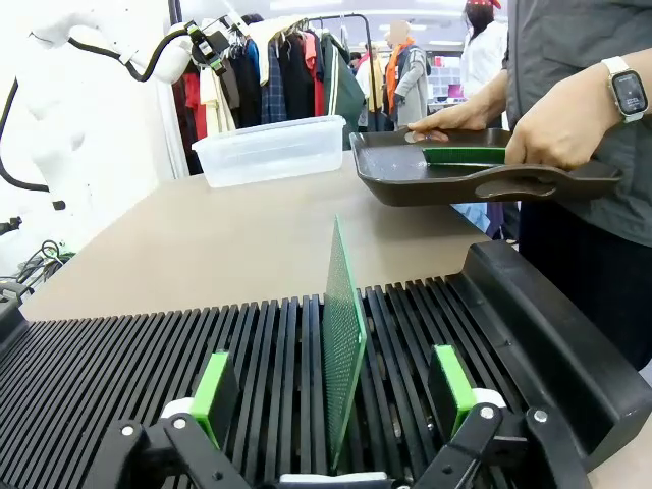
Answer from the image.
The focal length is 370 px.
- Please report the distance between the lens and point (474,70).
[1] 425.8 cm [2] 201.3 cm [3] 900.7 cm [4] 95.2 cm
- [2]
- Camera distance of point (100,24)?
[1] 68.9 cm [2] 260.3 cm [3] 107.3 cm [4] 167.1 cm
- [1]
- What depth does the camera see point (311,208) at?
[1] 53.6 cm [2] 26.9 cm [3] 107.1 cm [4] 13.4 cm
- [1]
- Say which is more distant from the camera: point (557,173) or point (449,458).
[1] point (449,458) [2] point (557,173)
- [2]
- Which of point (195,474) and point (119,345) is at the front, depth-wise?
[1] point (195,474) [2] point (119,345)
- [1]
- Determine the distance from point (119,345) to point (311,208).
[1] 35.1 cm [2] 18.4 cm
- [1]
